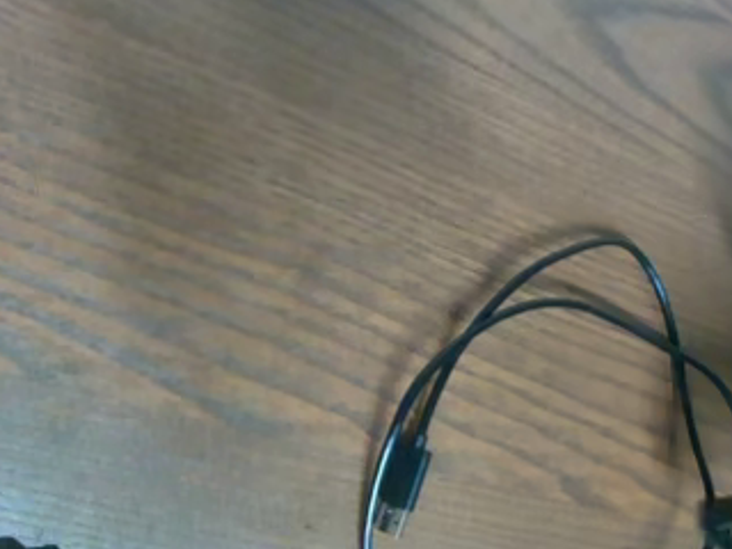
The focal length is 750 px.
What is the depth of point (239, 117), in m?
0.316
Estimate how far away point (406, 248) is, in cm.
34.1
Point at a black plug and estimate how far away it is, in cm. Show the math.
Pixel: (408, 465)
Endpoints: (384, 532), (417, 434)
Apparent size = √((417 − 384)² + (532 − 434)²) = 103 px
Real size ≈ 4.5 cm
Distance from the camera = focal length × real size ÷ apparent size = 750 × 4.5 ÷ 103 = 32.8 cm
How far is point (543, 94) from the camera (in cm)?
37.6
